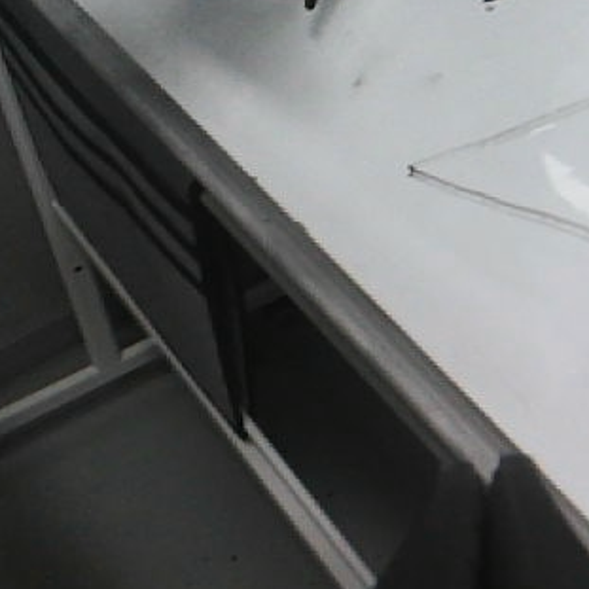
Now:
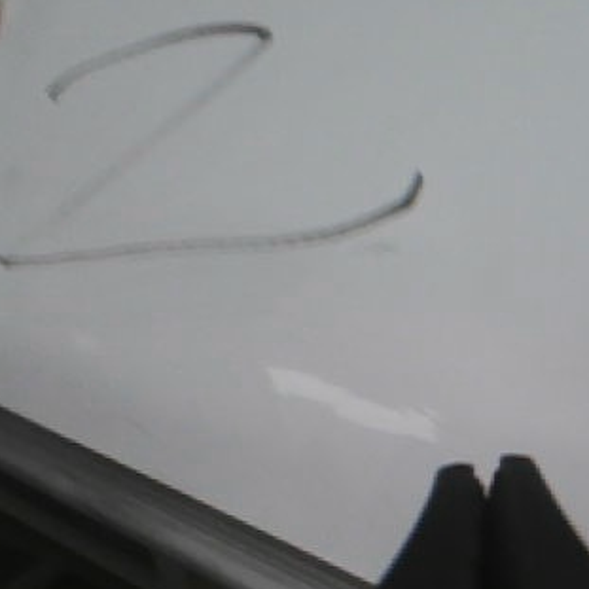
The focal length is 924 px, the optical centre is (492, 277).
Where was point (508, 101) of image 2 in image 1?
out of view
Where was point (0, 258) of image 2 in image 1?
[411, 167]
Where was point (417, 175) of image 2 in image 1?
out of view
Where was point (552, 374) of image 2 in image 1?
out of view
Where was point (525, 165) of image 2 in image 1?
out of view
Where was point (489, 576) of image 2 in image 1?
on the gripper
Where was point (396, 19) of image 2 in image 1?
out of view
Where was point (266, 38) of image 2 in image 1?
out of view
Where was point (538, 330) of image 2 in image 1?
out of view
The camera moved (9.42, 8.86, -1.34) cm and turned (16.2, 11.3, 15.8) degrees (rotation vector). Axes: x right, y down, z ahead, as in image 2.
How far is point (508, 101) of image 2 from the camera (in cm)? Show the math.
Same point in image 1: out of view, so can't triangulate
Depth ≈ 29.7 cm
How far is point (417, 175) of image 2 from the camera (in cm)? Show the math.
Same point in image 1: out of view, so can't triangulate
Depth ≈ 30.5 cm
